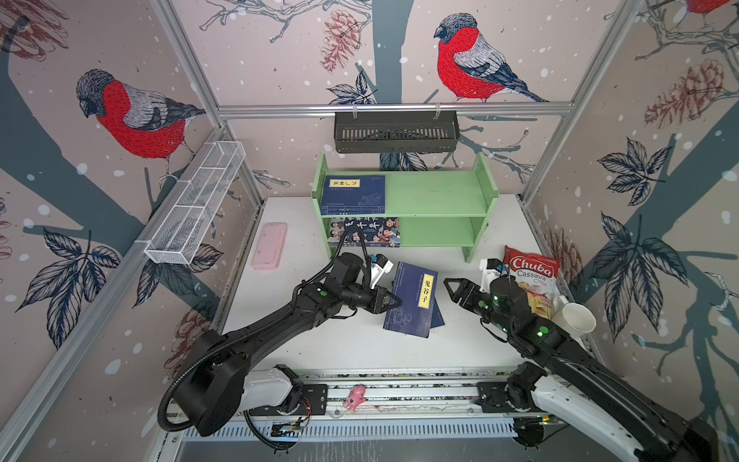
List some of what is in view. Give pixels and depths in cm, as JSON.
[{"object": "pink pencil case", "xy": [272, 237], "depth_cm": 107.1}, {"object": "pink pig toy", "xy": [357, 397], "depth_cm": 73.3}, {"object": "aluminium mounting rail", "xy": [446, 395], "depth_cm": 76.0}, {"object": "black hanging wire basket", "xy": [364, 132], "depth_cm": 107.7}]
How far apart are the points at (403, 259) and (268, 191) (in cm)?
67.2
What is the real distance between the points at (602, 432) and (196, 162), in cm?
115.8
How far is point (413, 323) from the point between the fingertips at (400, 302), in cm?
6.4
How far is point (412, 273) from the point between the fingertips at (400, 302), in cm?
8.7
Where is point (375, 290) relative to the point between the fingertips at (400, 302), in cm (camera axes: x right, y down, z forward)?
-6.8, -4.9, -6.6
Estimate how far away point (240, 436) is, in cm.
70.1
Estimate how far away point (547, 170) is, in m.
1.12
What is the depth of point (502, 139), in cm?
106.2
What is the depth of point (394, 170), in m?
1.17
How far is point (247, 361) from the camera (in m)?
0.43
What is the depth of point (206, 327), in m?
0.90
